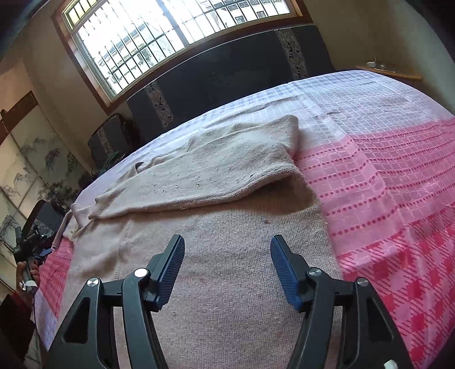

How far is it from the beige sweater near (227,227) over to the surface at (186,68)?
125.2 centimetres
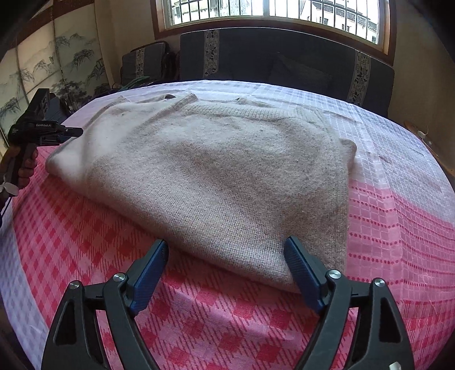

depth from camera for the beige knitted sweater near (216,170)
15.1 centimetres
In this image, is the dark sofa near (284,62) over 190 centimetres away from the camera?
No
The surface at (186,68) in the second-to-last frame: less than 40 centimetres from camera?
No
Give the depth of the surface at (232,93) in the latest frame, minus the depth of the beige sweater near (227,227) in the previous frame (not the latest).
17.4 centimetres
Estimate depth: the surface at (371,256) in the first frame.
8.8 centimetres
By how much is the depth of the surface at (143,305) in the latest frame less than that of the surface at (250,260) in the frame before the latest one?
6.1 centimetres
